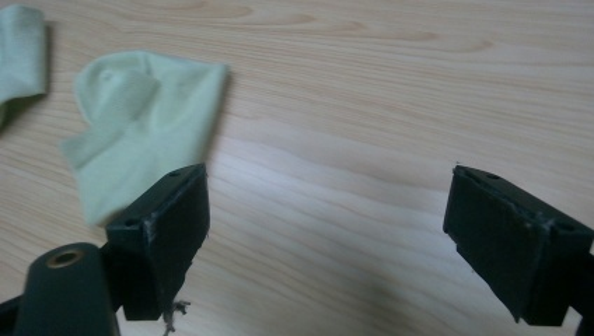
Prompt: Depth to the point at (552,63), please. Give it in centimetres.
Response: 18.4

Prompt: Tell me the distance from the viewpoint to the point at (184,53). Give it in centimetres.
Response: 21.7

Prompt: what depth is the point at (579,160) at
Give it in centimetres.
Response: 15.2

Prompt: Camera distance of the point at (74,231), in centimetres?
Response: 15.7

Prompt: The point at (402,23) is how far from the point at (552,63), in centimetres?
Response: 9.4

Prompt: Give me the range from the camera to the point at (402,23). Give it in centimetres.
Response: 21.1

Prompt: Camera distance of the point at (461,49), in centimetres?
Response: 19.5

